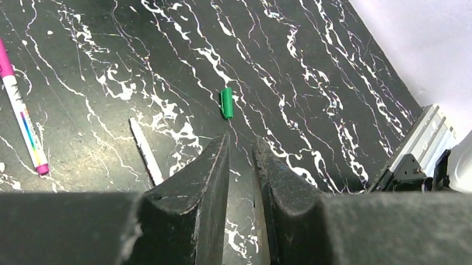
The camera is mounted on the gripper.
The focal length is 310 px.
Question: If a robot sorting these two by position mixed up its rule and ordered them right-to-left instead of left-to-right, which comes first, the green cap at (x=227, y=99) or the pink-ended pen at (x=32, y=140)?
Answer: the green cap

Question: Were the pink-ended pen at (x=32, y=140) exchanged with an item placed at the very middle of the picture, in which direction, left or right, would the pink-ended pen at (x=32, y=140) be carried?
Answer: right

